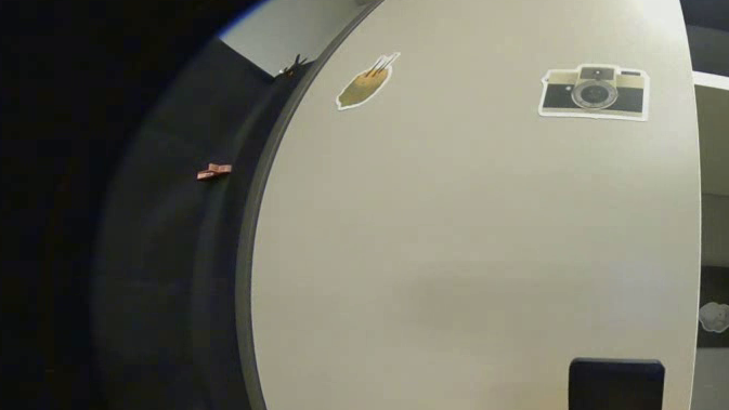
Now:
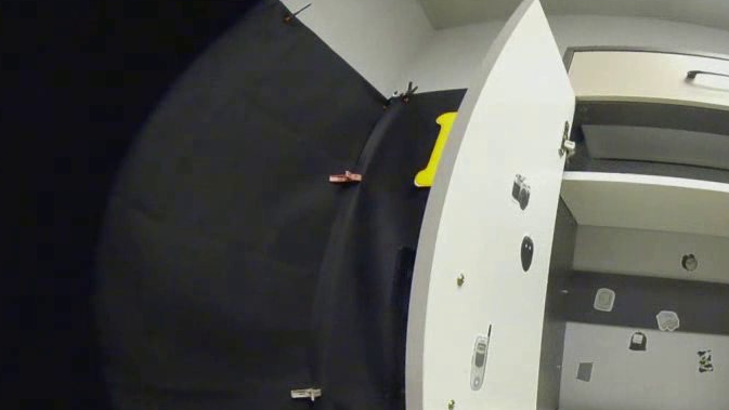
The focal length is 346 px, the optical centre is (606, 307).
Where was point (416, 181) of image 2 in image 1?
hidden
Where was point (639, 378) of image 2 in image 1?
out of view
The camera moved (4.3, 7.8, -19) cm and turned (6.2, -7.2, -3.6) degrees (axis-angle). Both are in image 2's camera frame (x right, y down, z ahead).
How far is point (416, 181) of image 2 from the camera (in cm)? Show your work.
Same point in image 1: hidden, so can't triangulate
Depth ≈ 81.5 cm
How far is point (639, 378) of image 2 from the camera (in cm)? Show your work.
Same point in image 1: out of view, so can't triangulate
Depth ≈ 63.9 cm
